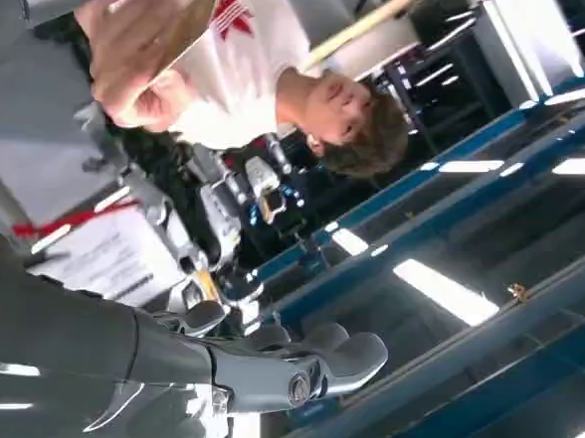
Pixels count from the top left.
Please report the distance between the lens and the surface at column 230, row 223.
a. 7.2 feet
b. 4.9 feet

a.

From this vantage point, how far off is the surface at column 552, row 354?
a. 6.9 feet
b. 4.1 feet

a.

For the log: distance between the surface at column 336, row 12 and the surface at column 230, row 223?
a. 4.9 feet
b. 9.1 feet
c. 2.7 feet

a.

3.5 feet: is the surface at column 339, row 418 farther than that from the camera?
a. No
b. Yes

b.

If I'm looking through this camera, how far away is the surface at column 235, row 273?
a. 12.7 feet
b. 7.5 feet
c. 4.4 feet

b.

